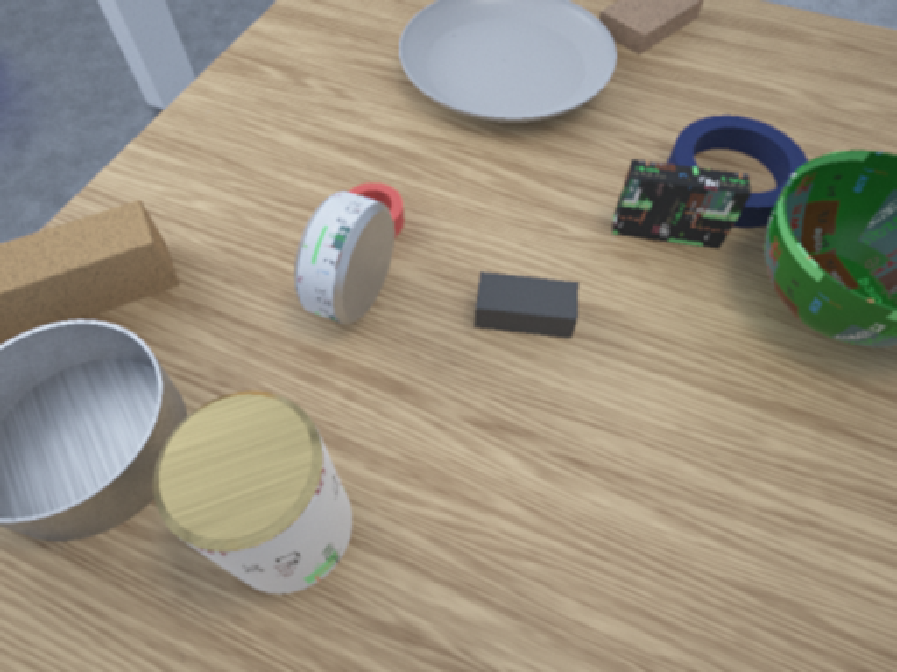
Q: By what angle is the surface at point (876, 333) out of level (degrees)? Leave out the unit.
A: 78
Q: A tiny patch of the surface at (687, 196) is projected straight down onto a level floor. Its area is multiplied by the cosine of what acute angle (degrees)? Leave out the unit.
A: 90
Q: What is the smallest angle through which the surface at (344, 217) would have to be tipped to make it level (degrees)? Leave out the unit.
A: 0
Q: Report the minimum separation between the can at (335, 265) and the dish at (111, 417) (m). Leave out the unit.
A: 0.092
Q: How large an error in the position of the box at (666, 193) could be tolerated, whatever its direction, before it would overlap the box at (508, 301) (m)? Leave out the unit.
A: 0.075
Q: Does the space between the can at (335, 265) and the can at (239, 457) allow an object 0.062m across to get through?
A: yes
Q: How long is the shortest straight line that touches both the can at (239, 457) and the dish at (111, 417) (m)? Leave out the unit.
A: 0.044
